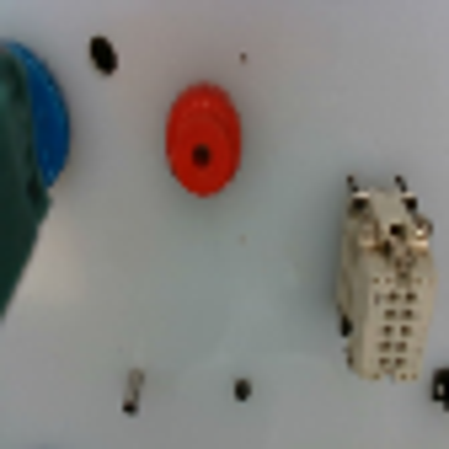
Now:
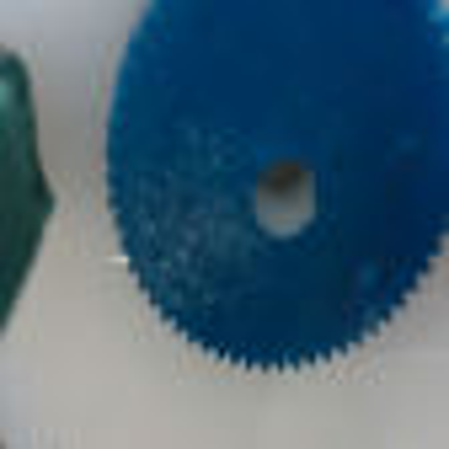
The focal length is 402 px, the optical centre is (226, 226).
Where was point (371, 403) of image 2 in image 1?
out of view
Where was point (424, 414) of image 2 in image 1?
out of view
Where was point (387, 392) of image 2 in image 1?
out of view
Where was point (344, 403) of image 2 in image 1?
out of view
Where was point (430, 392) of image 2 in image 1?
out of view
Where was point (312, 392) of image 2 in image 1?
out of view
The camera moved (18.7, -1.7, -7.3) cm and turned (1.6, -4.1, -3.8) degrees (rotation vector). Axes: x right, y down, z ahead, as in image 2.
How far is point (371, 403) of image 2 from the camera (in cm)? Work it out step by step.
Match in image 1: out of view, so can't triangulate
Depth ≈ 31.9 cm
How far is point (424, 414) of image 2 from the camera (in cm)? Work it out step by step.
Match in image 1: out of view, so can't triangulate
Depth ≈ 31.7 cm
